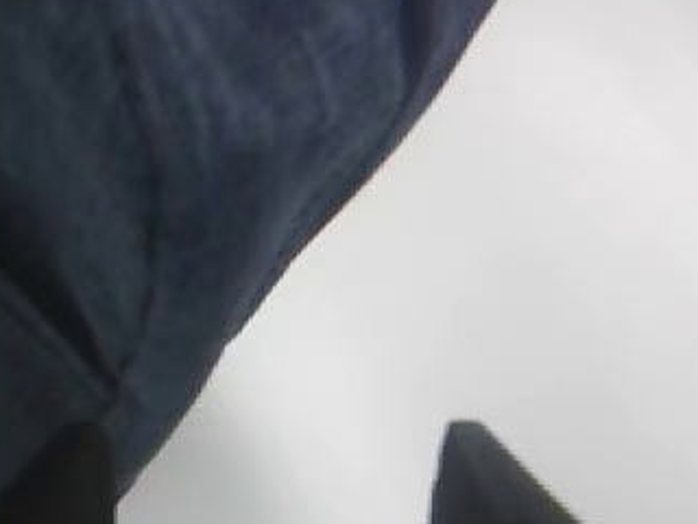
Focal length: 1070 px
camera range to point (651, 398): 36.3 centimeters
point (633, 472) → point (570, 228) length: 8.0 centimeters
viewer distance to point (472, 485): 10.3 centimeters
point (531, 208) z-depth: 36.1 centimeters
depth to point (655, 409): 36.3 centimeters
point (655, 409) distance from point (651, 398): 0.4 centimeters
